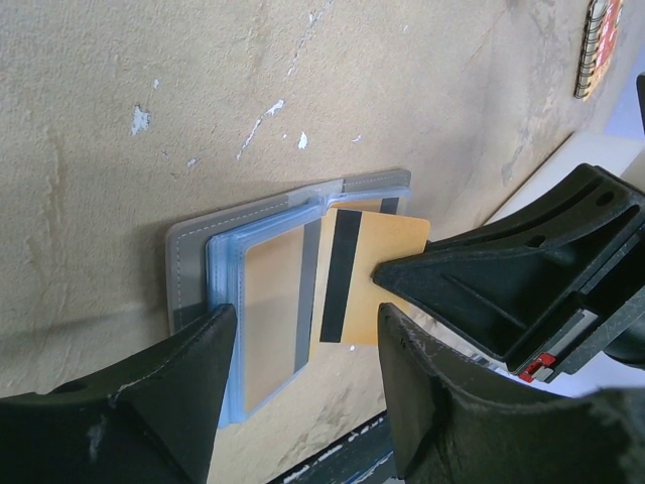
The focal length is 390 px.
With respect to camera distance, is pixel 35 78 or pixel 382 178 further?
pixel 382 178

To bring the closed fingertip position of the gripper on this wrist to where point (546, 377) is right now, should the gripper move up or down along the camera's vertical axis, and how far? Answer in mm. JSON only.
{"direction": "down", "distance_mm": 41}

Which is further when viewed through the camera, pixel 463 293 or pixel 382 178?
pixel 382 178

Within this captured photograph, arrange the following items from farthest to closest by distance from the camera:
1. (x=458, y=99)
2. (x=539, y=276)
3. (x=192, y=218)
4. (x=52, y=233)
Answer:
(x=458, y=99) → (x=539, y=276) → (x=192, y=218) → (x=52, y=233)

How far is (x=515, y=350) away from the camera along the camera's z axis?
0.648ft

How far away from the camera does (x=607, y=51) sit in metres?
0.423

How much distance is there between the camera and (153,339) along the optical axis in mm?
157

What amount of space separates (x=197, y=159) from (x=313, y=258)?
0.076 metres

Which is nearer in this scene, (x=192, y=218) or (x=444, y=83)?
(x=192, y=218)

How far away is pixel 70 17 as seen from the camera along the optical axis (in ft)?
0.328

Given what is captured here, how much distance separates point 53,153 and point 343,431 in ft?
0.987

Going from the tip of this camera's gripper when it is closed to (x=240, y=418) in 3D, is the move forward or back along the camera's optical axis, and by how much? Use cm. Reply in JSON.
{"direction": "forward", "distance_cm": 2.6}

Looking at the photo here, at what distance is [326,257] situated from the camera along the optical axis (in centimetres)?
20.6

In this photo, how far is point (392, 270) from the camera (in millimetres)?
208

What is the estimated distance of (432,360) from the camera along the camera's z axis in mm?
89

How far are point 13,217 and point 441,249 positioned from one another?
7.00 inches

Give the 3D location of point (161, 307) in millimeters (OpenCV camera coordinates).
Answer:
(-65, 24, 154)

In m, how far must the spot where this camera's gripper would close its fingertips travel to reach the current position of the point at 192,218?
0.056

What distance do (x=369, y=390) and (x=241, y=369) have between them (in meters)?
0.201

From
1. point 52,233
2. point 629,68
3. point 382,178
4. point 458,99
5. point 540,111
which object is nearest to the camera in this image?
point 52,233

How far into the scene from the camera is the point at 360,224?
0.674ft

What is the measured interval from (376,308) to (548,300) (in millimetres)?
88

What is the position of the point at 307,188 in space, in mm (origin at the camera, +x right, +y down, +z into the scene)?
(-9, -27, 184)

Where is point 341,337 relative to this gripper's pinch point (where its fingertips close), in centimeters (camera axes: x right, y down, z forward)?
(1.6, 3.0, 8.5)

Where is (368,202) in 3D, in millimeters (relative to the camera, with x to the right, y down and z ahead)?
(23, -24, 219)

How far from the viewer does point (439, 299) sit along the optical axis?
0.688ft

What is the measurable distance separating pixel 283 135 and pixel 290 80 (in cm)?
2.2
